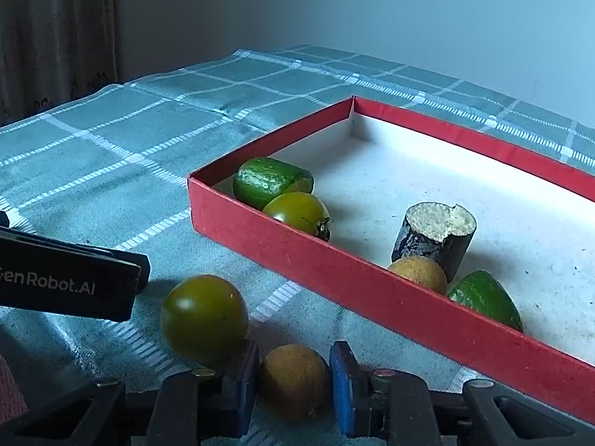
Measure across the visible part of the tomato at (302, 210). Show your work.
Actual size ≈ 2.9 cm
Opposite edges: (274, 198), (328, 222)
Size in the image = √((328 − 274)² + (222 − 198)²) = 59 px
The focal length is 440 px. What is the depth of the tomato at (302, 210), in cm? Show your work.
Depth = focal length × actual size ÷ size in the image = 440 × 2.9 ÷ 59 = 21.6 cm
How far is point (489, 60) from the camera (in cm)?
72.5
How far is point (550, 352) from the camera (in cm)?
14.0
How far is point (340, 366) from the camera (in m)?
0.11
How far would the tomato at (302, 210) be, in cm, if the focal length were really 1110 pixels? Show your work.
Depth = focal length × actual size ÷ size in the image = 1110 × 2.9 ÷ 59 = 54.6 cm
